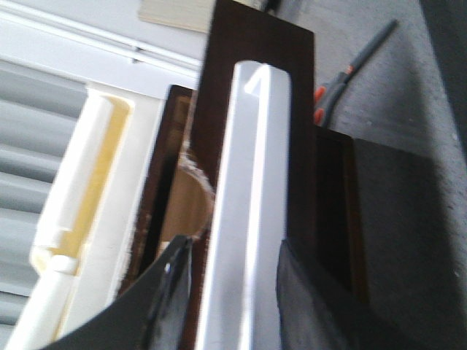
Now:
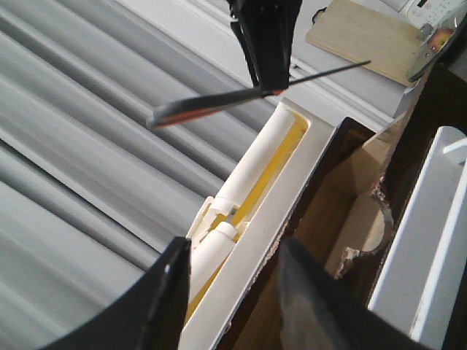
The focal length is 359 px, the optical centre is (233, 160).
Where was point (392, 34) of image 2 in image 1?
out of view
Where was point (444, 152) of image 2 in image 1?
[246, 90]
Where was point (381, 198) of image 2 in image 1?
[192, 167]
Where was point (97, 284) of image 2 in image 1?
out of view
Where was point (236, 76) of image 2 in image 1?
[75, 76]
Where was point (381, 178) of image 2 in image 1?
[186, 143]
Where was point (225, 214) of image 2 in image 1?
[56, 246]
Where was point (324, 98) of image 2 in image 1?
[179, 73]
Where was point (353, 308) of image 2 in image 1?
on the gripper
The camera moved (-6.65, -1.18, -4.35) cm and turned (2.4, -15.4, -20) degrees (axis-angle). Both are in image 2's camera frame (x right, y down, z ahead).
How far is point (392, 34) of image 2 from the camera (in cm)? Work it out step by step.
Same point in image 1: out of view, so can't triangulate
Depth: about 126.2 cm
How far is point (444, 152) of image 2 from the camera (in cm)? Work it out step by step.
Same point in image 1: (246, 90)
Lens distortion: small
With the camera's turn undone = (246, 90) rotated by (-2.4, 15.4, 20) degrees = (366, 128)
Parallax in x = 366 - 444 = -78 px
Pixels from centre = 366 - 233 = 133 px
Depth = (focal length * move right - pixels from centre * move ahead) / parallax = (359 * (-6.65) - 133 * (-4.35)) / (-78) = (-2387.35 - (-578.55)) / (-78) = -1808.8 / (-78) = 23.2 cm
